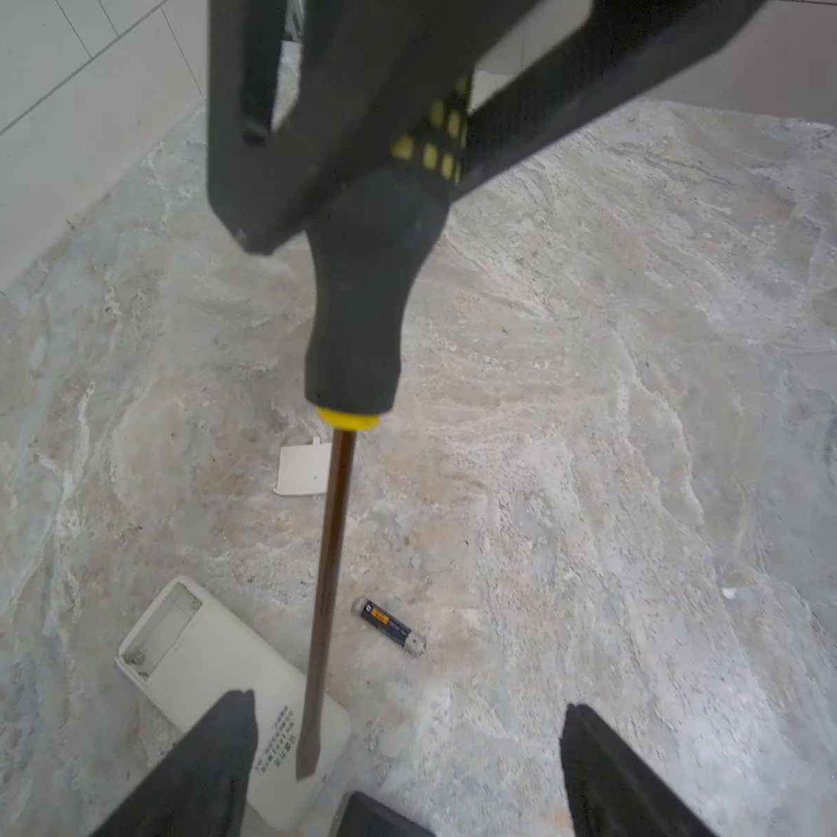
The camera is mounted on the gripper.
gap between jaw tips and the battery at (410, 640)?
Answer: That's about 6.3 in.
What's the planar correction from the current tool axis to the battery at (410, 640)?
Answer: Shift 0.1 in to the right and 4.3 in down.
